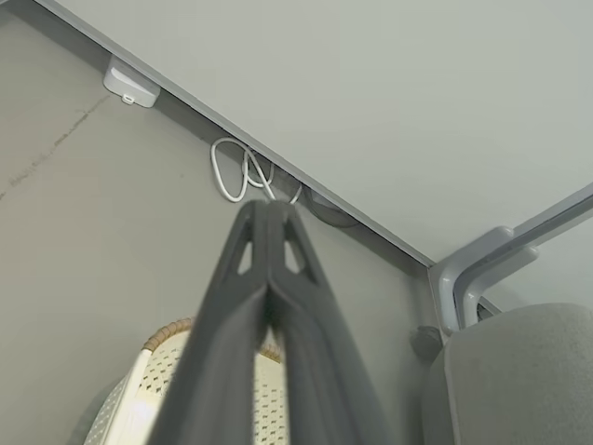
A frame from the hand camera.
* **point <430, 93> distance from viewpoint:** 71 cm.
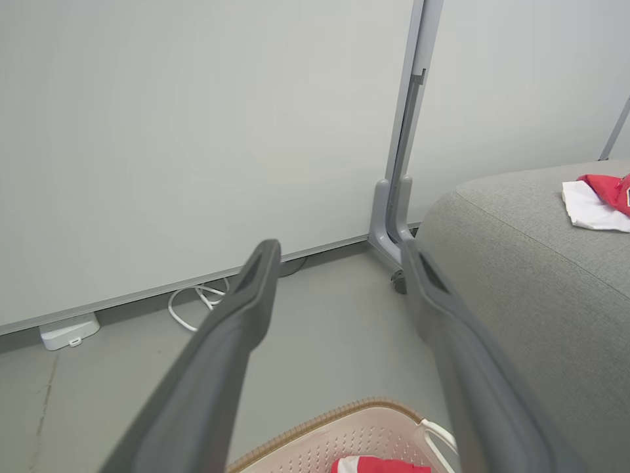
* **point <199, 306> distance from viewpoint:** 75 cm.
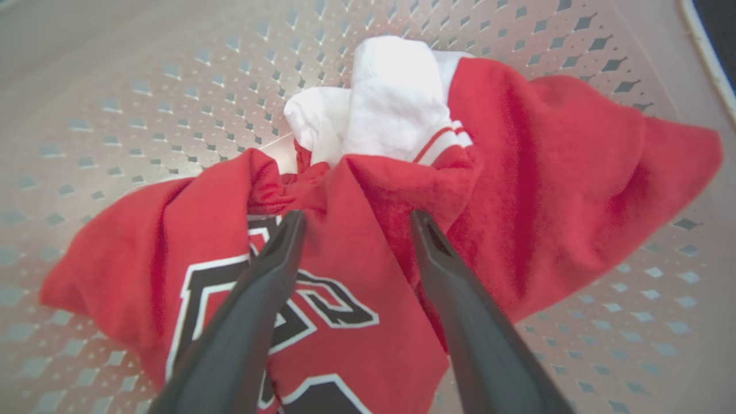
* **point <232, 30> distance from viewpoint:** 11 cm.
